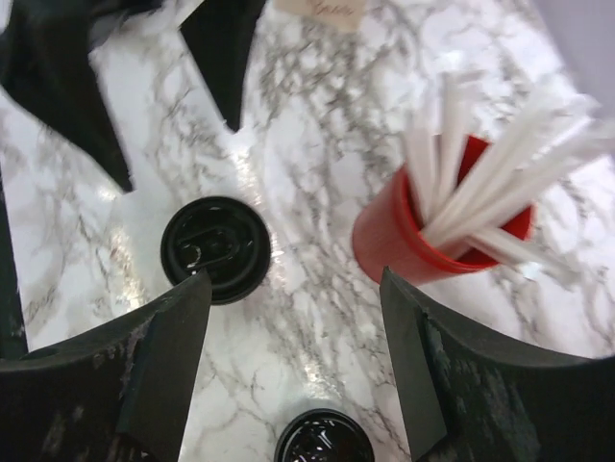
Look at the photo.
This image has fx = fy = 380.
Prompt: How far into the scene is point column 119, row 80, counting from the camera? A rough figure will do.
Response: roughly 43 cm

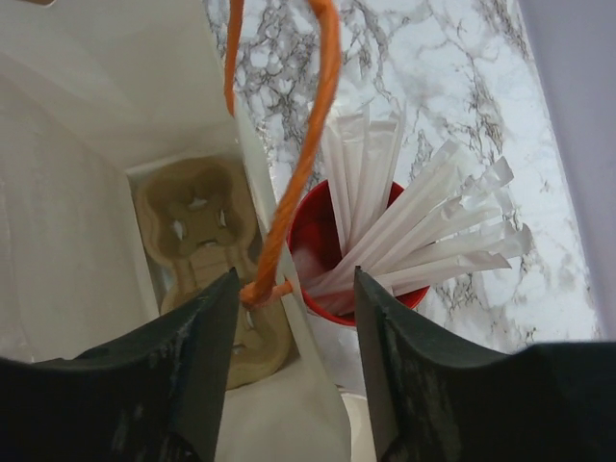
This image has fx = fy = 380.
Prompt: How far into the scene is point column 339, row 143, counting from the camera? A rough figure will do.
Response: roughly 22 cm

